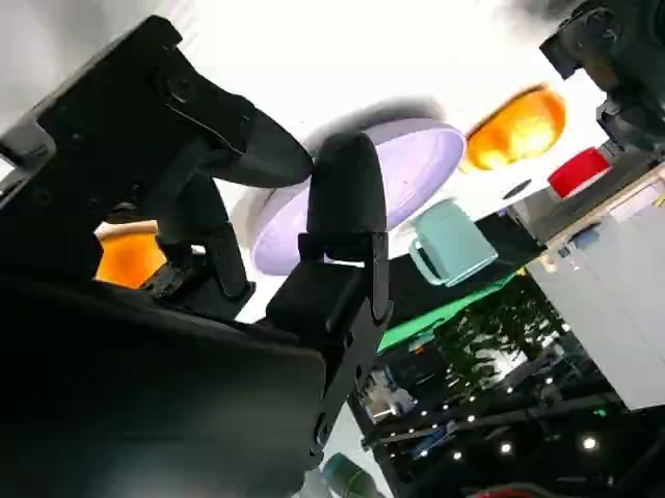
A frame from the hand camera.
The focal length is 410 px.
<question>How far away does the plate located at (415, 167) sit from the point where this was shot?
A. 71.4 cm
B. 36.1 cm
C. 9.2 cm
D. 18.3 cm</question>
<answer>B. 36.1 cm</answer>
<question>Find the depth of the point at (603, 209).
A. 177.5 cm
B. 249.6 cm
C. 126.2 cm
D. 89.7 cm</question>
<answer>A. 177.5 cm</answer>
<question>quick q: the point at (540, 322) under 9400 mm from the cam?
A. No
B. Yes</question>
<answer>B. Yes</answer>
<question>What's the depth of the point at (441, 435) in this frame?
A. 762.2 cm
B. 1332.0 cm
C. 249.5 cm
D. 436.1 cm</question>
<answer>D. 436.1 cm</answer>
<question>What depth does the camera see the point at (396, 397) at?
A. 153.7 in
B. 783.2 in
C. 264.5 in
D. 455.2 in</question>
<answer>A. 153.7 in</answer>
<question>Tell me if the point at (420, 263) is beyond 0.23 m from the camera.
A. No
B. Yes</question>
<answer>B. Yes</answer>
